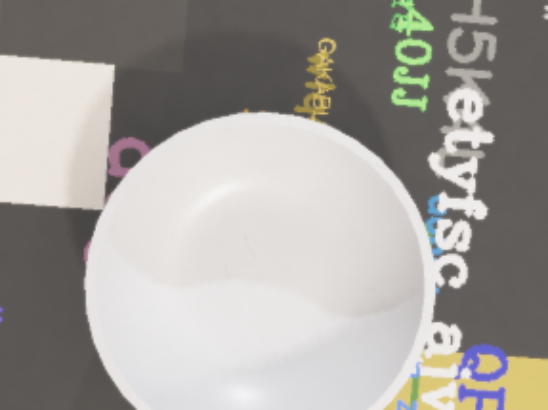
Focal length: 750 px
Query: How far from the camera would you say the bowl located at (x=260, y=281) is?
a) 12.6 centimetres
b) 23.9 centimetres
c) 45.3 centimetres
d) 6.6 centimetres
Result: b
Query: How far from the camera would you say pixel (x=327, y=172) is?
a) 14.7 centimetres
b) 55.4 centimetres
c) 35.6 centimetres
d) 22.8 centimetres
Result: d
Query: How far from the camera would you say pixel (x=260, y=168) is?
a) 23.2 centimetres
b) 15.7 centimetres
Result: a
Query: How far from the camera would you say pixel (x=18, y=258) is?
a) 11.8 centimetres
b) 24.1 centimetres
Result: b
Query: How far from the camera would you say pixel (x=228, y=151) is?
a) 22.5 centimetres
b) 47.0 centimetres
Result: a
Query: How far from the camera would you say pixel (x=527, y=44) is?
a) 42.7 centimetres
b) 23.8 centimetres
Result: b
